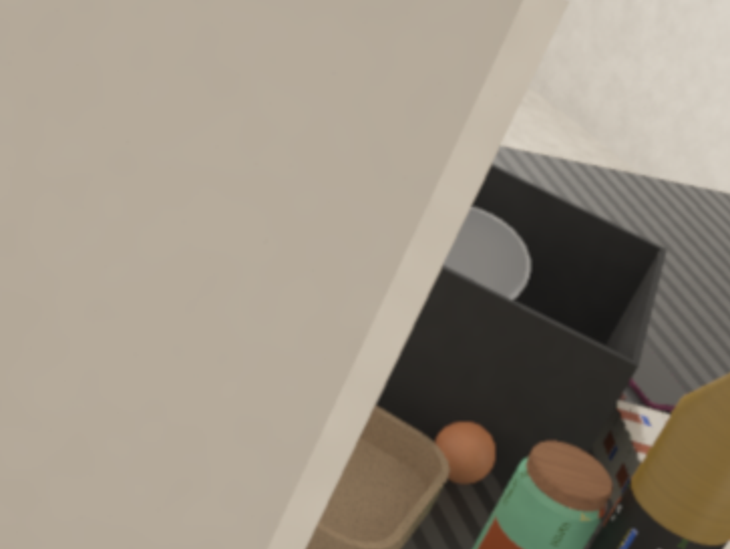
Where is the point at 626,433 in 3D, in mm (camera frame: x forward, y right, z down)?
(1401, 258, 157)

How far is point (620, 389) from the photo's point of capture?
4.203 feet

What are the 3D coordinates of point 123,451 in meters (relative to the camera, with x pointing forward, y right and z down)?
(0.876, -0.151, 0.111)

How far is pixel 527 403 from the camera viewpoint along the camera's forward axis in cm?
131.2

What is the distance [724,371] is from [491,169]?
1.407 feet

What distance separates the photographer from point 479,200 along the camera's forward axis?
1.566 meters

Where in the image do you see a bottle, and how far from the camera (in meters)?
(674, 517), 1.081 meters

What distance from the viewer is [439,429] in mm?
1348

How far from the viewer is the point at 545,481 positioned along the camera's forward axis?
112.0 centimetres

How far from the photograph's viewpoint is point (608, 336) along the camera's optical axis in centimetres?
158.4

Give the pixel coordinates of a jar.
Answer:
(537, 529)

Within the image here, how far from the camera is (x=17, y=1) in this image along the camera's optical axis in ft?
4.191

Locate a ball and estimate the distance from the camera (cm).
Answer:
[467, 451], 128.0 cm

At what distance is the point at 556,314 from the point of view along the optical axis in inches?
62.65
